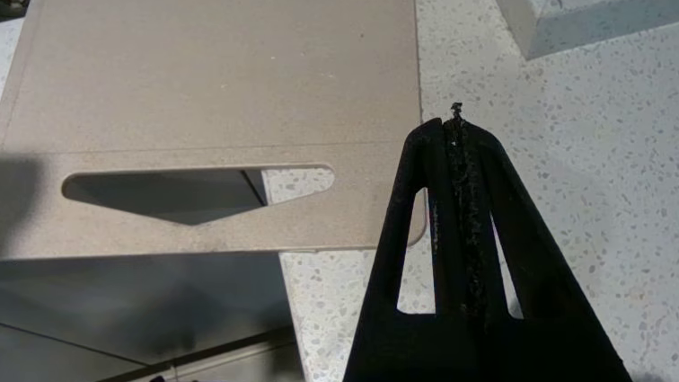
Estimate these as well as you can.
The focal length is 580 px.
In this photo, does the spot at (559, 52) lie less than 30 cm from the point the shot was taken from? no
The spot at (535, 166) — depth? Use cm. ~33 cm
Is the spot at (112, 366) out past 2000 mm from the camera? no
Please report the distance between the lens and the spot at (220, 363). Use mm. ~1190 mm
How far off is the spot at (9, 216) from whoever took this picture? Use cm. ~34 cm
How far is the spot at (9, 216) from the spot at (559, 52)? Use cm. ~34 cm
